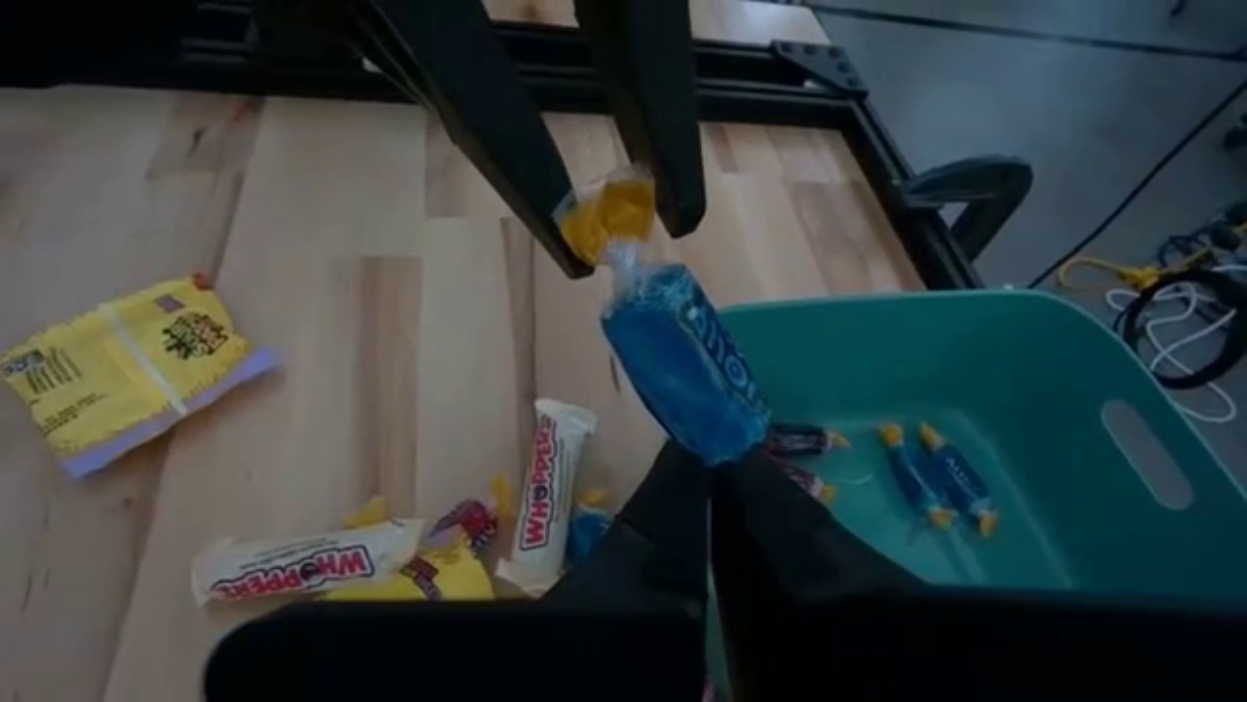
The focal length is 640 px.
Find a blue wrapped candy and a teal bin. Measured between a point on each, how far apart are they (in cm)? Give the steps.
Blue wrapped candy: at (680, 365), depth ≈ 9.1 cm
Teal bin: at (1014, 351), depth ≈ 29.1 cm
Gap in the image plane ≈ 17.0 cm
Depth gap = 29.1 - 9.1 = 20.0 cm
Straight-line distance = √(gap in the image plane² + depth gap²) = √(17.0² + 20.0²) = 26.2 cm
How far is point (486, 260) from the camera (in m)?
0.332
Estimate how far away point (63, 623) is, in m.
0.207
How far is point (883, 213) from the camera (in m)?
0.418
